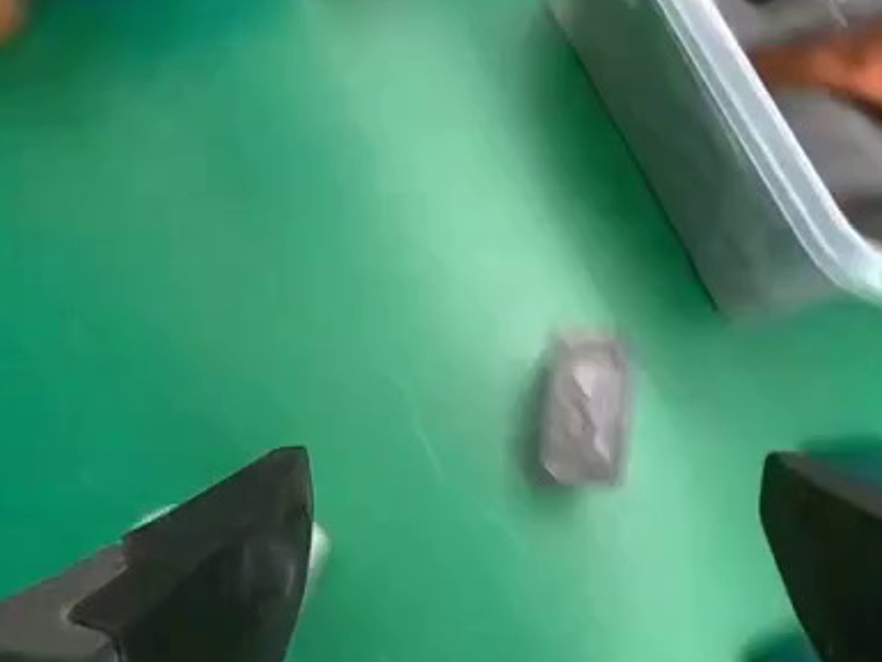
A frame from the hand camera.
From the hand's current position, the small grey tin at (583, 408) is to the right.
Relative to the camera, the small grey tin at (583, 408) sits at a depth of 27.9 centimetres.
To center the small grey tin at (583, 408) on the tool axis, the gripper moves 3.1 centimetres to the right and 6.2 centimetres down.
